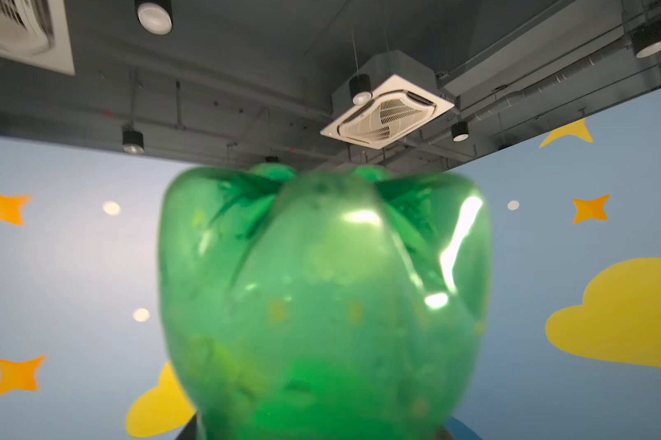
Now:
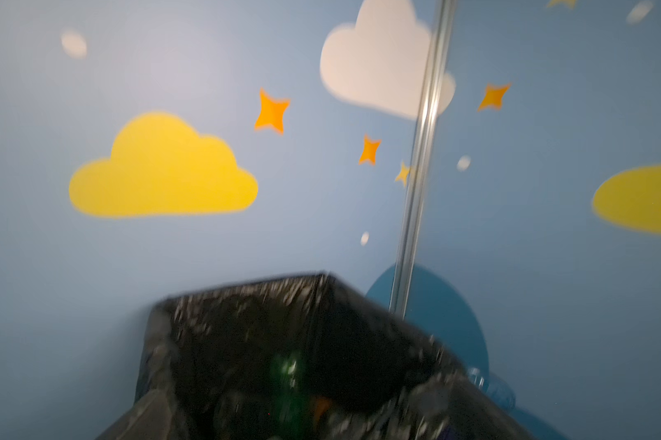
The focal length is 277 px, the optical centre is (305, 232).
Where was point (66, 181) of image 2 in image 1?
[122, 417]
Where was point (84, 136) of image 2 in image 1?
[138, 377]
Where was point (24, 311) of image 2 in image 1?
out of view
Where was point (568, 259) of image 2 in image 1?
[552, 388]
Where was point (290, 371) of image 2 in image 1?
out of view
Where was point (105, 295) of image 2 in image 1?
out of view
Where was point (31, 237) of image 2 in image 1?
out of view
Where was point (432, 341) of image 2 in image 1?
out of view
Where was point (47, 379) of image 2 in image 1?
out of view
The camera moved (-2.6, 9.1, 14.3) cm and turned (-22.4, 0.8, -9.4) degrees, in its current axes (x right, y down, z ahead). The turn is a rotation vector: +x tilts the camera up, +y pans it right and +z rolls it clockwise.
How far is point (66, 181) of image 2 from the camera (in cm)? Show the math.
Same point in image 1: (122, 417)
Lens distortion: small, but non-square pixels can throw off triangulation
Depth ≈ 31.6 cm
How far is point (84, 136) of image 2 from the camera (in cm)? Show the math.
Same point in image 1: (138, 377)
Lens distortion: small, but non-square pixels can throw off triangulation
Depth ≈ 31.6 cm
